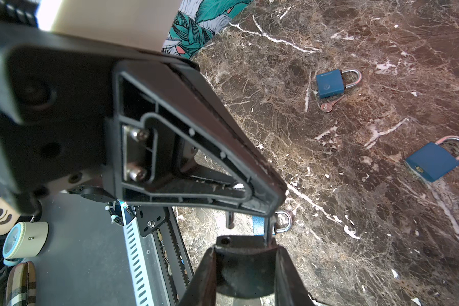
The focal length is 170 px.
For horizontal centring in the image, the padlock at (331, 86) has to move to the left.
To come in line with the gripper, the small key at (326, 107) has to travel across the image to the left.
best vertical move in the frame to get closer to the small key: up
